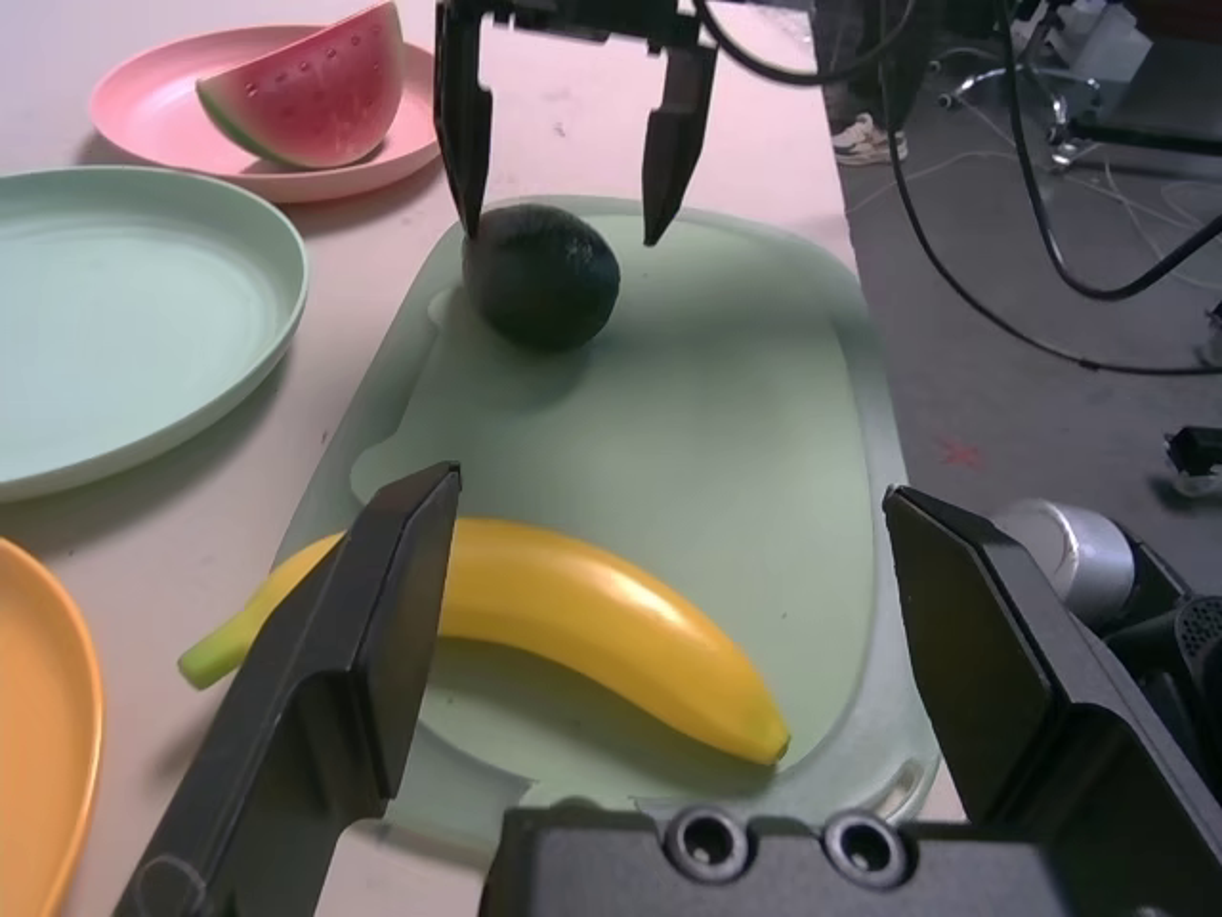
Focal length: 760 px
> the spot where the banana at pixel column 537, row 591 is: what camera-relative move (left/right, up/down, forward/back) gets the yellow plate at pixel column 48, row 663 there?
Right by 12.7 centimetres / up by 1.9 centimetres / forward by 0.1 centimetres
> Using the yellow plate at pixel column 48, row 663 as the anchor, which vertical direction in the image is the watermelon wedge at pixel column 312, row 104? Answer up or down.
Up
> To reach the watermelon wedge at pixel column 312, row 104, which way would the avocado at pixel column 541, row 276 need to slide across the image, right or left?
Left
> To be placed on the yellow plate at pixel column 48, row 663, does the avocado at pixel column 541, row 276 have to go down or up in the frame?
Down
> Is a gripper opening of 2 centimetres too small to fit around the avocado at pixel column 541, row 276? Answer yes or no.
Yes
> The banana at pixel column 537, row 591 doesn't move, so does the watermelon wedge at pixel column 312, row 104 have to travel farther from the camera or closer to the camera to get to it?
Closer
